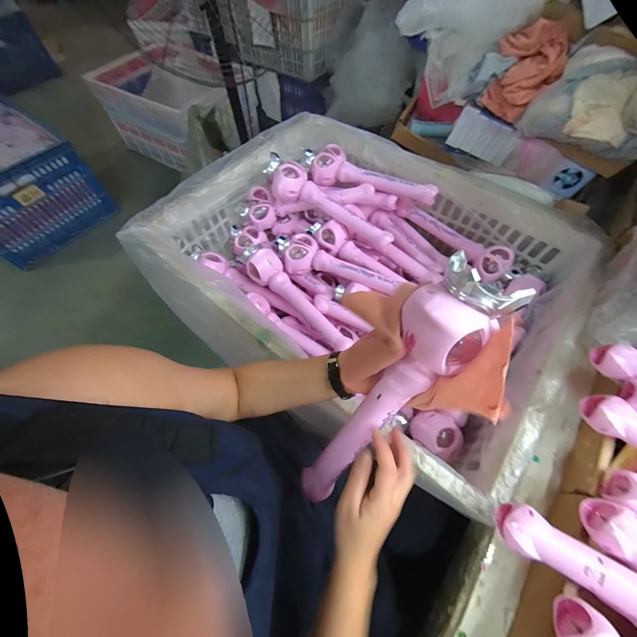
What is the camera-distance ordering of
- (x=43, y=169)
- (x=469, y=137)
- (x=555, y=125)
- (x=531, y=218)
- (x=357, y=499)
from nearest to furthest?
1. (x=357, y=499)
2. (x=555, y=125)
3. (x=531, y=218)
4. (x=469, y=137)
5. (x=43, y=169)

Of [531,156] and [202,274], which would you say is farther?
[531,156]

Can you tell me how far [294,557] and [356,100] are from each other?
6.110ft

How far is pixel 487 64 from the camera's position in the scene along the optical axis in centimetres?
57.2

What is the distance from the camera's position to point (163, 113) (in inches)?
53.98

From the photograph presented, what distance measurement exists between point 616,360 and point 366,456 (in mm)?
382

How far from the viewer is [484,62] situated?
1.897 ft

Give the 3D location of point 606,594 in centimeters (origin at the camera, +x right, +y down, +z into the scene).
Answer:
(28.3, 27.2, 26.8)

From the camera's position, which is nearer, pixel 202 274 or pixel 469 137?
pixel 202 274

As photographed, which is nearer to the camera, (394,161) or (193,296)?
(193,296)

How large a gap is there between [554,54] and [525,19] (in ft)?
0.297

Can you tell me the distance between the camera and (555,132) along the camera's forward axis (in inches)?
21.24

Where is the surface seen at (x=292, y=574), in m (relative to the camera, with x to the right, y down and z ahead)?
(-0.036, 0.357, 0.380)

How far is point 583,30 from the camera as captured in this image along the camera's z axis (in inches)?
19.23

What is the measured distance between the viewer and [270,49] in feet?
5.021

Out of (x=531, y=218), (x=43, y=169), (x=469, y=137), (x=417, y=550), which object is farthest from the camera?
(x=43, y=169)

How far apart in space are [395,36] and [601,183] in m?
1.211

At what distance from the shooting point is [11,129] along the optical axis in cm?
123.6

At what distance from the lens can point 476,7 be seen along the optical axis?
51.0 cm

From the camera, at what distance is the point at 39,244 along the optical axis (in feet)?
4.399

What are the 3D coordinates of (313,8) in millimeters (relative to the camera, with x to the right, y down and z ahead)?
(-25, -1530, 1342)

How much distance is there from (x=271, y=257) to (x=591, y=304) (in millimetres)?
635

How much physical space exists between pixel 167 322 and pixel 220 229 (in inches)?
31.92
